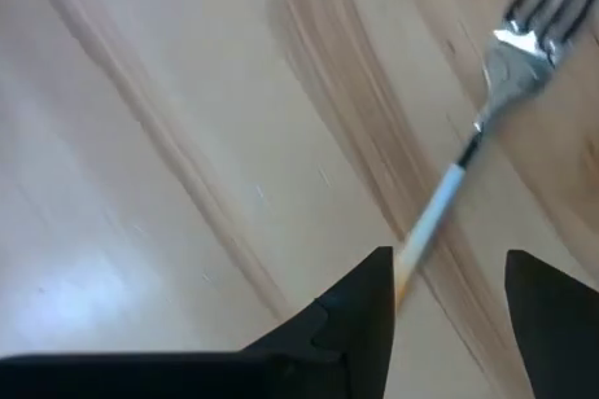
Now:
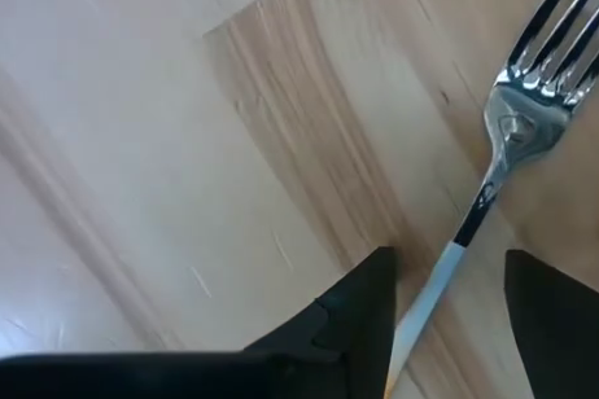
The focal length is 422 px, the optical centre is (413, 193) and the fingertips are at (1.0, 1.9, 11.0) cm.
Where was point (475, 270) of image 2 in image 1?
[475, 190]
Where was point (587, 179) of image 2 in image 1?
[570, 115]
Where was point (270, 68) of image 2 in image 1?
[314, 27]
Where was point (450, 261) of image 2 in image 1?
[453, 181]
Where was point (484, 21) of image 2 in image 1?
out of view
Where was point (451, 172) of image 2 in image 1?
[456, 110]
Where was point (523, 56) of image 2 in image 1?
[514, 14]
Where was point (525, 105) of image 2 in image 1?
[517, 54]
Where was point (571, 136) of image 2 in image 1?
[555, 79]
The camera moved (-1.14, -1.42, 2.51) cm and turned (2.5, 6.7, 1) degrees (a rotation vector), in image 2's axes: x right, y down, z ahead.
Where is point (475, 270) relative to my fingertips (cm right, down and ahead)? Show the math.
Same point in image 1: (475, 190)
Lens distortion: small
Corrected for the turn = (475, 190) rotated by (-2.5, -6.7, -1) degrees = (425, 208)
Shift in y = 208 - 270 = -62 px
Pixels from centre = 208 - 193 = 15 px
Depth = (focal length × move down - pixels from centre × move ahead) / shift = (422 × (-1.42) - 15 × 2.51) / (-62) = (-599.24 - 37.65) / (-62) = -636.89 / (-62) = 10.3 cm
Right of the camera = (x - centre x) × depth / focal length = (475 - 413) × 10.3 / 422 = 1.5 cm
Down from the camera = (y - centre y) × depth / focal length = (270 - 193) × 10.3 / 422 = 1.9 cm
Offset = (right, down, depth) - fingertips = (1.5, 1.9, 10.3) - (1.0, 1.9, 11.0) = (0.5, 0.0, -0.7) cm
Between the fingers? yes
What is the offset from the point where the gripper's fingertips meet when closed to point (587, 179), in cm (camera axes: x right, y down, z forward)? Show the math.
Same point in image 1: (570, 115)
Lens distortion: small
Corrected for the turn = (570, 115) rotated by (-2.5, -6.7, -1) degrees = (514, 134)
Shift in x = 514 - 587 = -73 px
Pixels from centre = 514 - 413 = 101 px
Depth = (focal length × move right - pixels from centre × move ahead) / shift = (422 × (-1.14) - 101 × 2.51) / (-73) = (-481.08 - 253.51) / (-73) = -734.59 / (-73) = 10.1 cm
Right of the camera = (x - centre x) × depth / focal length = (587 - 413) × 10.1 / 422 = 4.2 cm
Down from the camera = (y - centre y) × depth / focal length = (179 - 193) × 10.1 / 422 = -0.3 cm
Offset = (right, down, depth) - fingertips = (4.2, -0.3, 10.1) - (1.0, 1.9, 11.0) = (3.2, -2.2, -0.9) cm
Between the fingers? no
